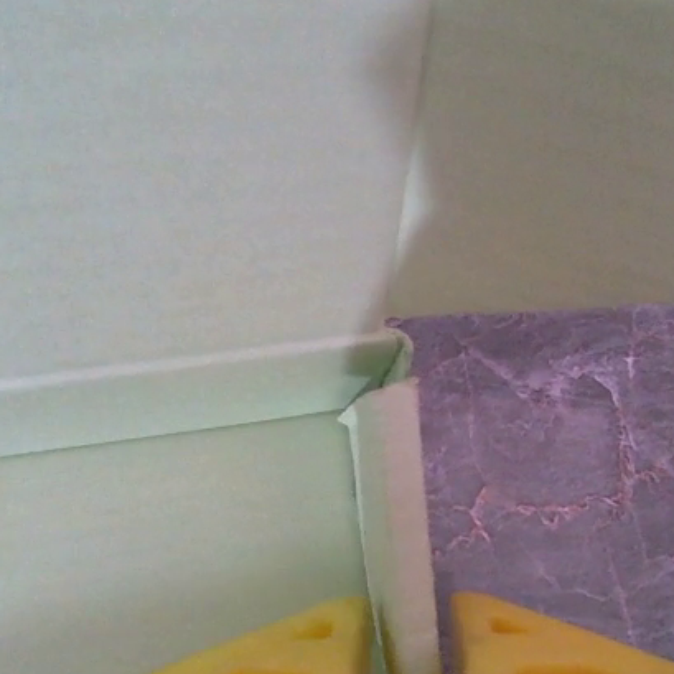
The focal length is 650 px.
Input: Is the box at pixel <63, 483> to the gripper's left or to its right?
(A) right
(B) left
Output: B
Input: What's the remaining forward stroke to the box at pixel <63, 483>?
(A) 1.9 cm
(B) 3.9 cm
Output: A
